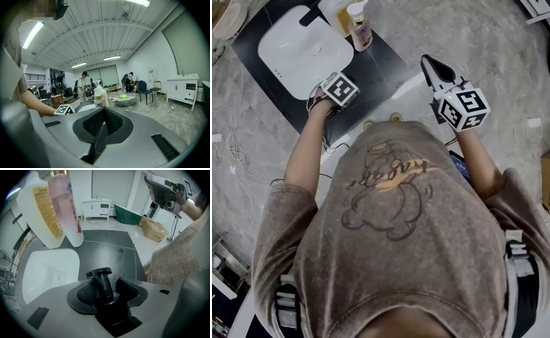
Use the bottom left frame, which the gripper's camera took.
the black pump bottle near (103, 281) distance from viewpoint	3.7 in
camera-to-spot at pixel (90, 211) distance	59.7 in
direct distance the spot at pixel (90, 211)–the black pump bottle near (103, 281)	89.4 in
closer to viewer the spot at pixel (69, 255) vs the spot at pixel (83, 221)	the spot at pixel (69, 255)
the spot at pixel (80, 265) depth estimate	5.0 in
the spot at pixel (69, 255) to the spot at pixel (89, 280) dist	4.1 in
